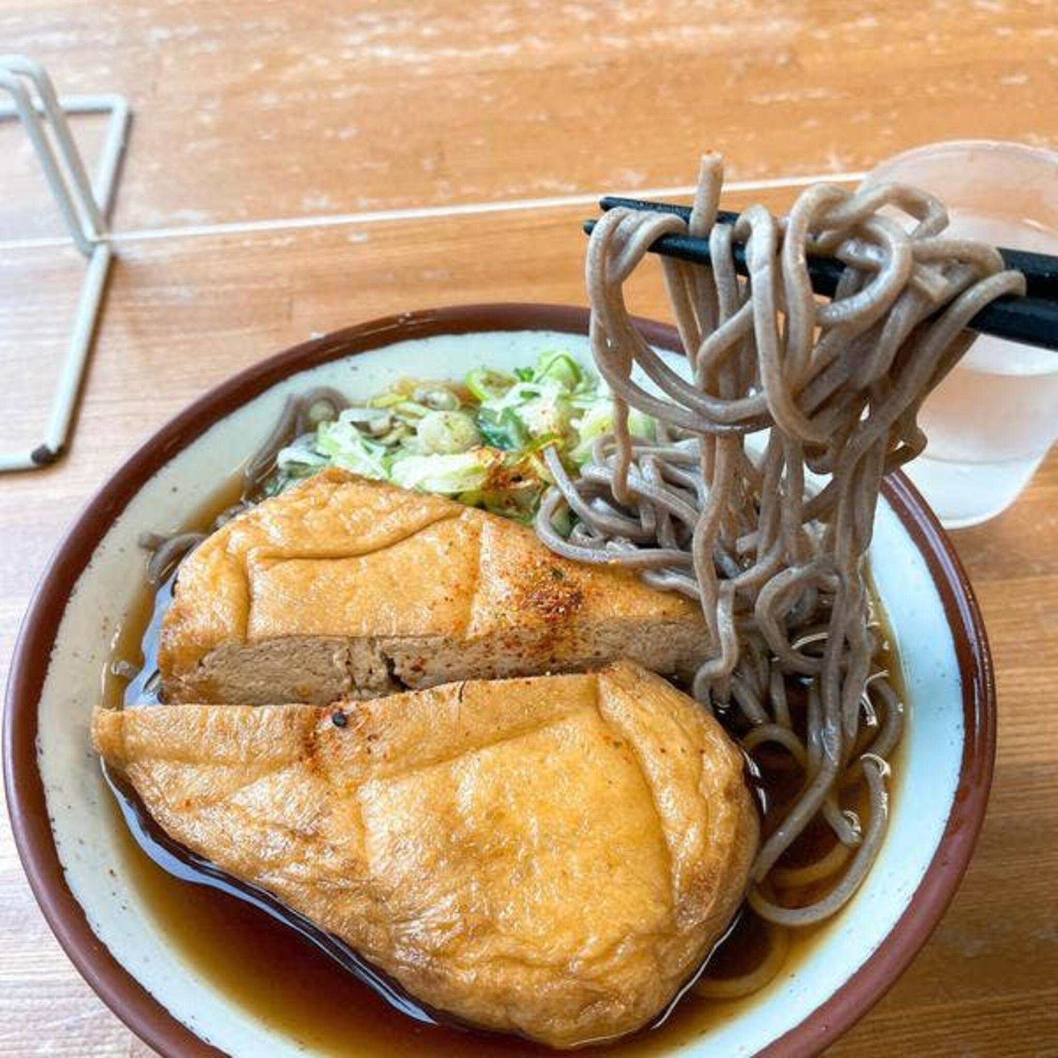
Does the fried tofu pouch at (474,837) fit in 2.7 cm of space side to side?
no

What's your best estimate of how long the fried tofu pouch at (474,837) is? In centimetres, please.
12.3 cm end to end.

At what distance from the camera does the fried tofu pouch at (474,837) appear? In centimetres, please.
Looks like 29.5 cm.

